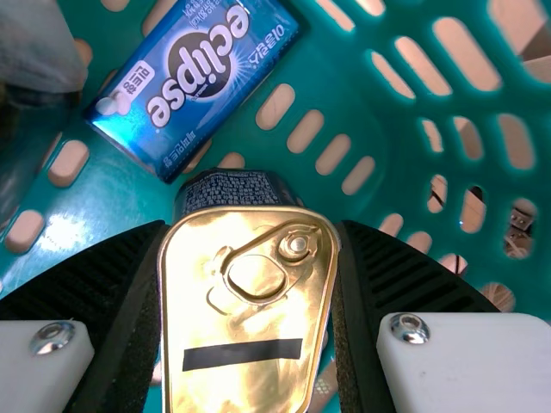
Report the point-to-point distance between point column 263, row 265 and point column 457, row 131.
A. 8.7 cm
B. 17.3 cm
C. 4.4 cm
A
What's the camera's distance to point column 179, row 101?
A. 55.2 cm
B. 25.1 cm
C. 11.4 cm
C
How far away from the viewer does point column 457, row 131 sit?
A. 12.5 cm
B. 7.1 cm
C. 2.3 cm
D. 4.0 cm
A
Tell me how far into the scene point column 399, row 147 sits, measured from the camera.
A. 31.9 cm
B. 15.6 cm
B
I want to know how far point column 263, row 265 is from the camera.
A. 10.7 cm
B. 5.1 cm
A
